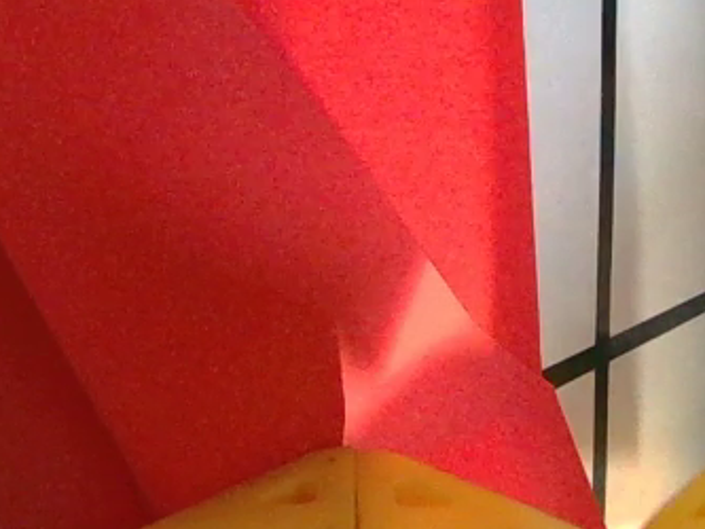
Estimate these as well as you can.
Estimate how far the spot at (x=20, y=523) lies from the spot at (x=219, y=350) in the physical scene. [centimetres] 2 centimetres
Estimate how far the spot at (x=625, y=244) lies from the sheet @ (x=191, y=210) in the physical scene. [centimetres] 8 centimetres
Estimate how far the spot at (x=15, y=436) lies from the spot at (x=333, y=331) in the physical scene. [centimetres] 3 centimetres
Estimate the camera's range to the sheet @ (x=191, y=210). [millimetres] 72 millimetres
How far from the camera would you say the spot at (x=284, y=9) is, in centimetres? 8 centimetres
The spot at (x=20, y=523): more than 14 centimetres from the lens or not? Nope
